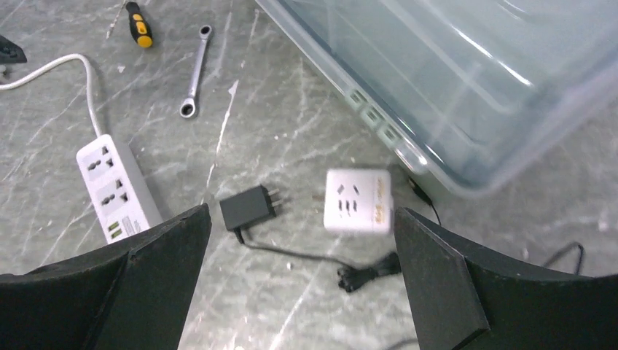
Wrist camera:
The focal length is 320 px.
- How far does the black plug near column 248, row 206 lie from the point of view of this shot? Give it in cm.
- 32.4 cm
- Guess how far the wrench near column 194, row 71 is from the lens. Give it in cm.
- 41.0 cm
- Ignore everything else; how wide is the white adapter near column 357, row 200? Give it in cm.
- 5.9 cm
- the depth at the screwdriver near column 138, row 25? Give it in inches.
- 16.7 in
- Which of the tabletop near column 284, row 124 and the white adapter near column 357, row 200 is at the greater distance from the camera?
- the tabletop
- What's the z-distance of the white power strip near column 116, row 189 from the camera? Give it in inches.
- 13.7 in
